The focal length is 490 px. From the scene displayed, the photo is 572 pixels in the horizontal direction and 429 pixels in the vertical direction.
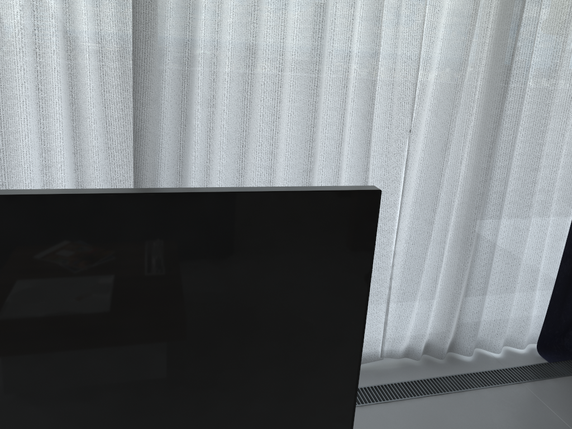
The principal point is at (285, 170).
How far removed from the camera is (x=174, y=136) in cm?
179

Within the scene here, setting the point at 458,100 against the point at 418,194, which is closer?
the point at 458,100

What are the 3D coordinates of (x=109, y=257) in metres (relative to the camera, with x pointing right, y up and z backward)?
(-0.18, -0.09, -0.51)

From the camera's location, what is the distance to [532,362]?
246 cm

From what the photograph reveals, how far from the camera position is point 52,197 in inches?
18.8

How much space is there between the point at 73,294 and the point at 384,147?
1.68 m

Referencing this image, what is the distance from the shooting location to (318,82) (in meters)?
1.86

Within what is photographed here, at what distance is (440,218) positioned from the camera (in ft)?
7.34

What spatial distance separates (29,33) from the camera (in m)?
1.63

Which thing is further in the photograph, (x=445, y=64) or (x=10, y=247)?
(x=445, y=64)

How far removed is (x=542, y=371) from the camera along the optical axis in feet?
7.85

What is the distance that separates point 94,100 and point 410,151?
126 cm

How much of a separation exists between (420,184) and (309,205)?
1.72 metres

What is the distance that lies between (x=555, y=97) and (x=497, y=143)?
12.2 inches

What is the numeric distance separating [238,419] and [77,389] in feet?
0.63

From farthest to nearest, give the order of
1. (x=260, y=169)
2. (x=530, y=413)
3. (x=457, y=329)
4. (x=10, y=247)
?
(x=457, y=329) → (x=530, y=413) → (x=260, y=169) → (x=10, y=247)

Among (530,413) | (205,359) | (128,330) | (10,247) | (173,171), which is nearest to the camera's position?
(10,247)

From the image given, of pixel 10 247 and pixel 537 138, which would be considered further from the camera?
pixel 537 138

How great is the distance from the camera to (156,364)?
1.81ft

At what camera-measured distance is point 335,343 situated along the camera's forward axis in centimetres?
61

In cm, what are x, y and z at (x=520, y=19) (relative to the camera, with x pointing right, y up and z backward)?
(96, 62, -202)

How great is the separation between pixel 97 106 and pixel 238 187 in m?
1.39

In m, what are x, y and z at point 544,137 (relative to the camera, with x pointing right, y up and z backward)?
(1.16, 0.15, -2.21)
